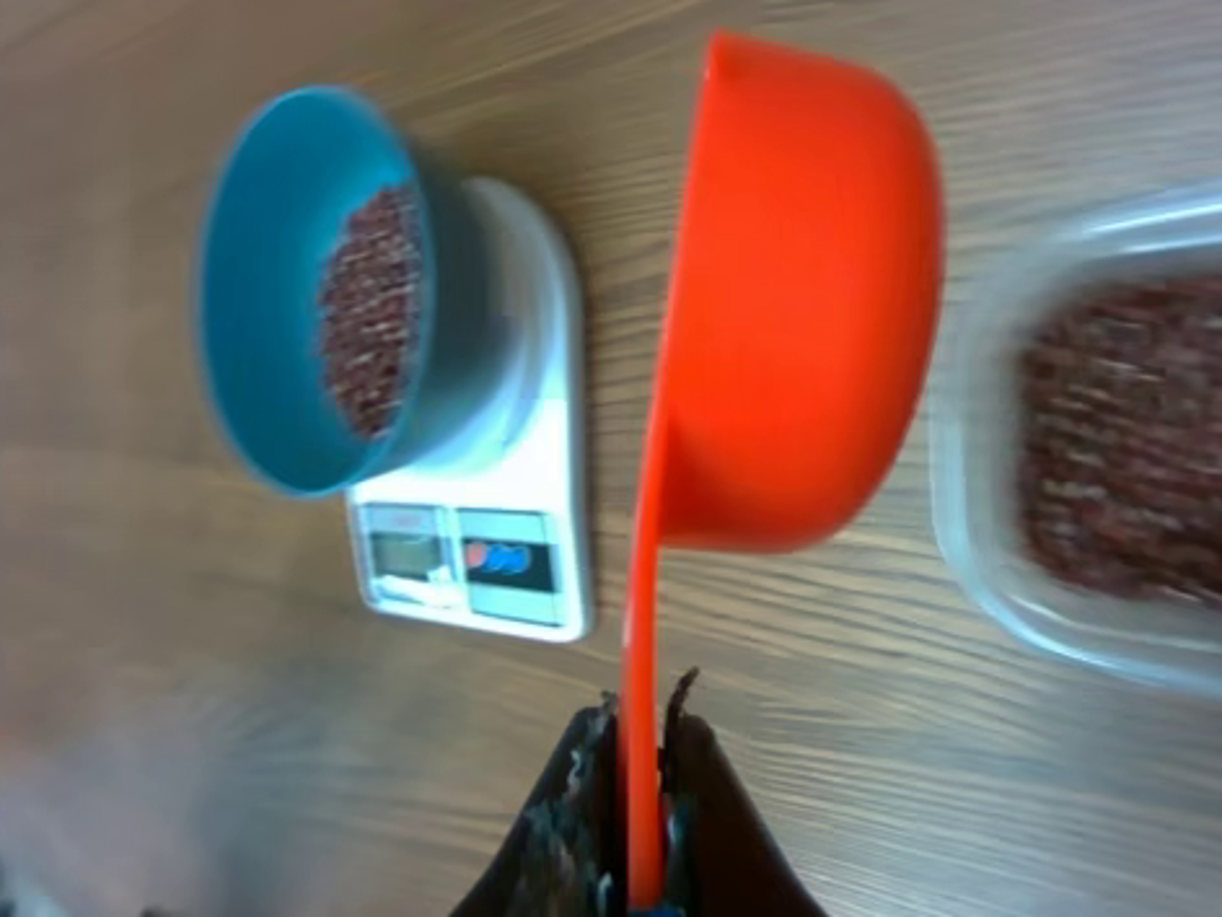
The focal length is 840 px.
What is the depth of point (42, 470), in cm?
75.9
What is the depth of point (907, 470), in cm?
30.8
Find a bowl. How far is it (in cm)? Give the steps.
Pixel: (319, 154)
Edges: (322, 85), (361, 477)
Apparent size = √((361 - 322)² + (477 - 85)²) = 394 px
Actual size ≈ 16.6 cm
Distance = focal length × actual size / apparent size = 840 × 16.6 / 394 = 35.4 cm
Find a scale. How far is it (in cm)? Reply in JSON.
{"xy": [469, 519], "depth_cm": 41.0}
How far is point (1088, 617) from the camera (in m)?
0.240
